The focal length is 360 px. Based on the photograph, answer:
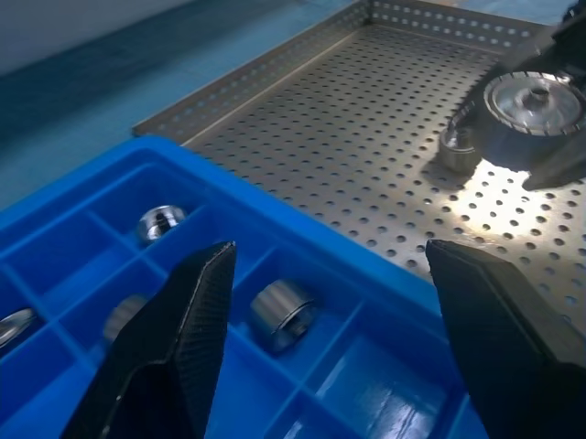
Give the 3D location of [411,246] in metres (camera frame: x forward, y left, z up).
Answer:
(0.253, -0.083, -0.018)

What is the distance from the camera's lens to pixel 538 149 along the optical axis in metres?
0.145

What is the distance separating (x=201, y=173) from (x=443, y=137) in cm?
20.1

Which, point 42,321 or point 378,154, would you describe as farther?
point 378,154

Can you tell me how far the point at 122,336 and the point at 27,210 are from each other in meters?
0.179

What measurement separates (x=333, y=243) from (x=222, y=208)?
7.4cm

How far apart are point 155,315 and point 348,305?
0.131 meters

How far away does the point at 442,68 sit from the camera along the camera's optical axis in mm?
421

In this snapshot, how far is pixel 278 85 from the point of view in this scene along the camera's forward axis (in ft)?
1.357

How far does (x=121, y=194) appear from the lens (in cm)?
23.4

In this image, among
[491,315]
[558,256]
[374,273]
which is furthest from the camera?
[558,256]

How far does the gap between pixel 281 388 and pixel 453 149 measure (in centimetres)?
22.5

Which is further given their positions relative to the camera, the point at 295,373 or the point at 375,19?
the point at 375,19

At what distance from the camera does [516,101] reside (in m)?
0.149

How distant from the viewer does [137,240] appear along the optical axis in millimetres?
237

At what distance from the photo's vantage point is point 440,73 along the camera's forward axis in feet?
1.355

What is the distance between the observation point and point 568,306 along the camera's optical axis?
0.708ft

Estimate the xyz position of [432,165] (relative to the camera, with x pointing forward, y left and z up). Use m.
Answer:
(0.308, -0.120, 0.048)

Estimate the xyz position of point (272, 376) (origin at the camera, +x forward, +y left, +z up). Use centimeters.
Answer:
(16.7, 1.0, -7.2)

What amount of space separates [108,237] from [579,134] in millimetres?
247

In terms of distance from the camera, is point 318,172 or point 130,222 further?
point 318,172

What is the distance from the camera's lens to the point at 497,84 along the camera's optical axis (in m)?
0.156

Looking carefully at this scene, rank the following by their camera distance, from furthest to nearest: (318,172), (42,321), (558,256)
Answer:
(318,172) → (558,256) → (42,321)
